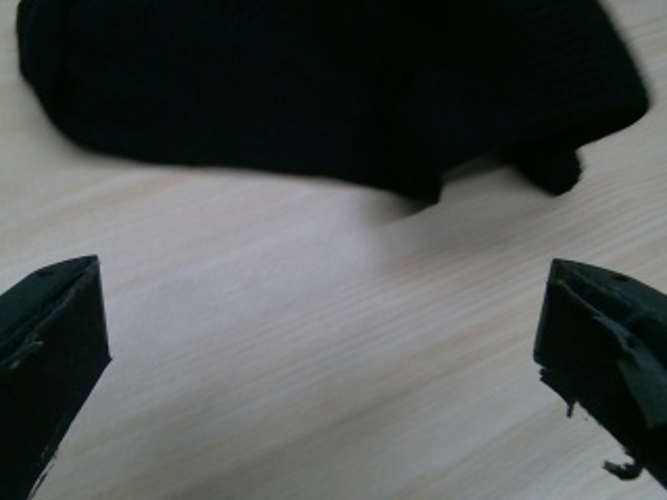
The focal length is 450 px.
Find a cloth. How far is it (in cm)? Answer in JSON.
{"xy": [328, 88], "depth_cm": 18.0}
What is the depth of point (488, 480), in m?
0.119
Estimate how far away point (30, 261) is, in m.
0.141
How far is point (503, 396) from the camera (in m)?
0.130
